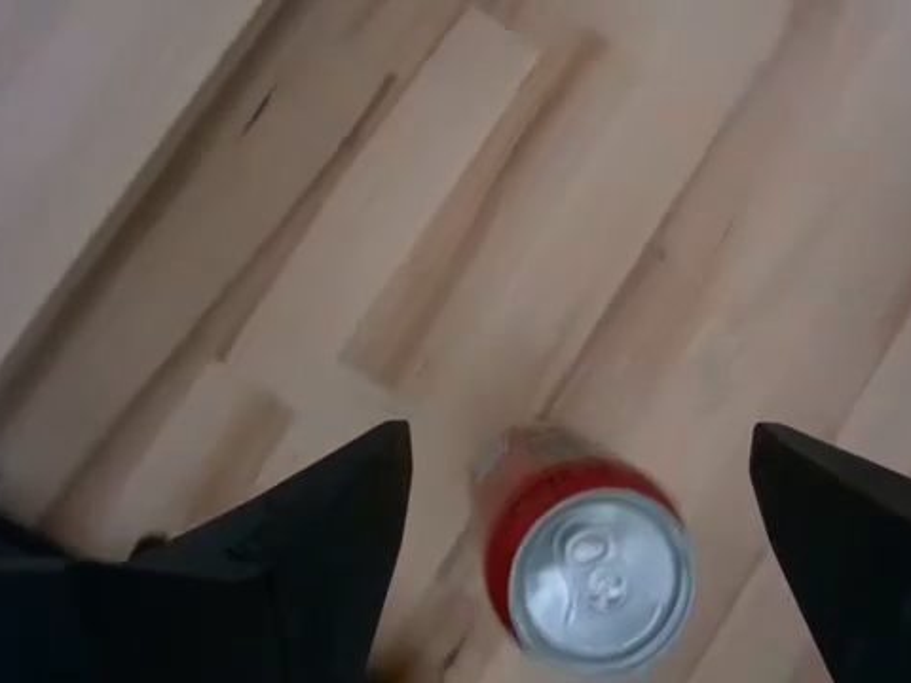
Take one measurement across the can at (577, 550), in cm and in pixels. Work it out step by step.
Actual size ~ 6.0 cm
Edges: (484, 550), (689, 550)
Apparent size = 689 - 484 = 205 px
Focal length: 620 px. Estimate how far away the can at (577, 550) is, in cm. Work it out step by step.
Depth = focal length * actual size / apparent size = 620 * 6.0 / 205 = 18.1 cm
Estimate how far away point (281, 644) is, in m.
0.060
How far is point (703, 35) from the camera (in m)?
0.307
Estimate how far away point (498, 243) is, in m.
0.292
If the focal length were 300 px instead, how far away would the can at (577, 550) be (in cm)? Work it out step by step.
Depth = focal length * actual size / apparent size = 300 * 6.0 / 205 = 8.8 cm
